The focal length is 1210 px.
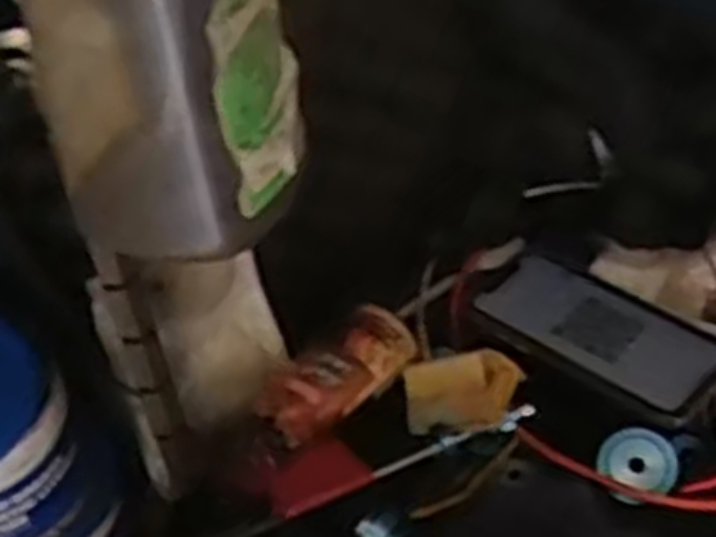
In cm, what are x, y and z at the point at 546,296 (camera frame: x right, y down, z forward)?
(11.6, 1.7, 75.6)

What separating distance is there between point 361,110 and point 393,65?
1.30 inches

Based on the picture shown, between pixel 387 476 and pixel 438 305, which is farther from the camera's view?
pixel 438 305

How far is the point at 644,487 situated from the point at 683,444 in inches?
2.12

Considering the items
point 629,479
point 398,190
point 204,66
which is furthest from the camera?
point 398,190

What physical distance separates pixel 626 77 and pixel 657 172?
7.8 centimetres

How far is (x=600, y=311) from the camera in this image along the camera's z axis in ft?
2.439

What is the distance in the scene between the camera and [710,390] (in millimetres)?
702

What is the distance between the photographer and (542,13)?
671 mm

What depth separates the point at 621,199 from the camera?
2.557 feet

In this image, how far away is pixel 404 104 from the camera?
74.6 cm

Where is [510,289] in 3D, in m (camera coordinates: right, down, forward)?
(0.094, 0.013, 0.762)

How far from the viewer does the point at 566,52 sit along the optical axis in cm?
69.1

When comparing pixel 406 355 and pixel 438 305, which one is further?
pixel 438 305

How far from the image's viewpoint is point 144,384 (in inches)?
25.13

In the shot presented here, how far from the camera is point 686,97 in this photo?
29.01 inches

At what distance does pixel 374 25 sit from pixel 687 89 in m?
0.193

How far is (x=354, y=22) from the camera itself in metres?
0.712

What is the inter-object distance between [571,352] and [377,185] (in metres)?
0.156

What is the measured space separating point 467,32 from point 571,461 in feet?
0.833

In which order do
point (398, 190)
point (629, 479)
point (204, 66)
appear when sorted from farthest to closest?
point (398, 190) > point (629, 479) > point (204, 66)

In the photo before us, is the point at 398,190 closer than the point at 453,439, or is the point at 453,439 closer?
the point at 453,439

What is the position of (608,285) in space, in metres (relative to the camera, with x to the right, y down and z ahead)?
(0.153, 0.010, 0.756)
